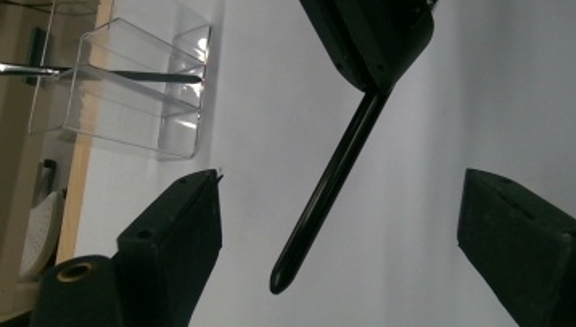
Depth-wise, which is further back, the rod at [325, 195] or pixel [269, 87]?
pixel [269, 87]
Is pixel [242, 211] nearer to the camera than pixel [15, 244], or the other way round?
pixel [242, 211]
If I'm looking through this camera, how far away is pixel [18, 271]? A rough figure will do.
about 1221 millimeters
